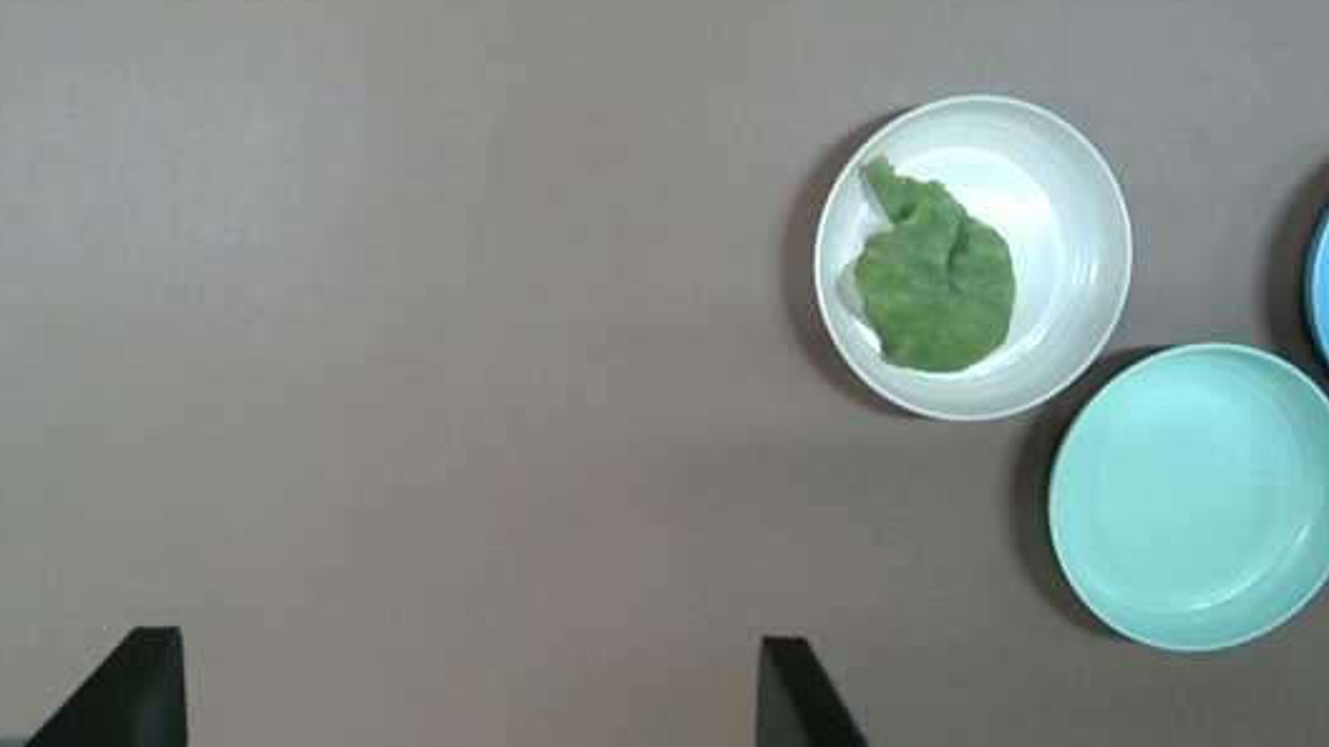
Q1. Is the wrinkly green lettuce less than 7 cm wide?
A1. Nope.

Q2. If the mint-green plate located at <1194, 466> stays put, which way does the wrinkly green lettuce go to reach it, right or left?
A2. Right.

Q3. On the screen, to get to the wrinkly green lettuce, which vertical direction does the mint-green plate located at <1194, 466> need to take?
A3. Up.

